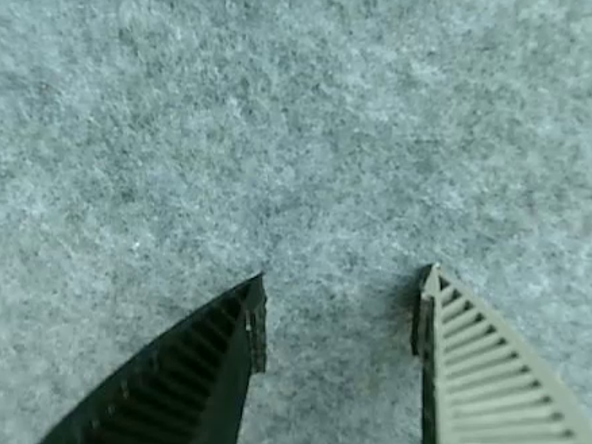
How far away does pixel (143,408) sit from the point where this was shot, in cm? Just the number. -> 9.6
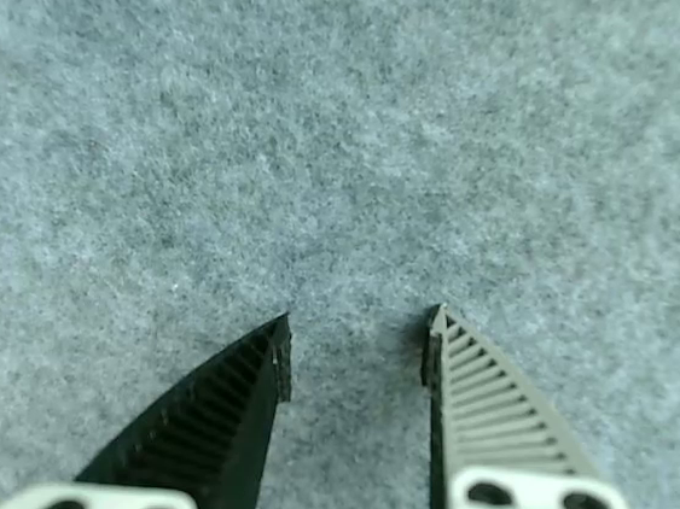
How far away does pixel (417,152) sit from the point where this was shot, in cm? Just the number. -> 14.7
